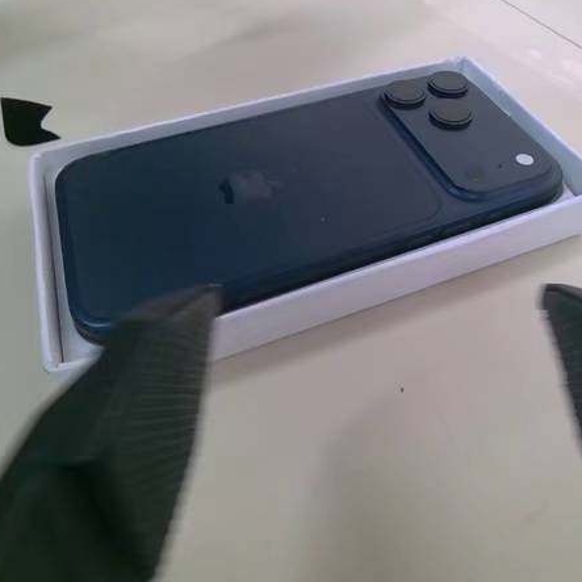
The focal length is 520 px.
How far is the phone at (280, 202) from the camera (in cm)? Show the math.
Real span ≈ 17.1 cm
Edge pixels: (62, 257), (532, 139)
Span in the image = √((532 − 62)² + (257 − 139)²) = 485 px
Distance = focal length × real span ÷ span in the image = 520 × 17.1 ÷ 485 = 18.3 cm
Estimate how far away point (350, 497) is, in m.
0.132
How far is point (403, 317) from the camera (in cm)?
17.1
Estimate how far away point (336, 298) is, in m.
0.163
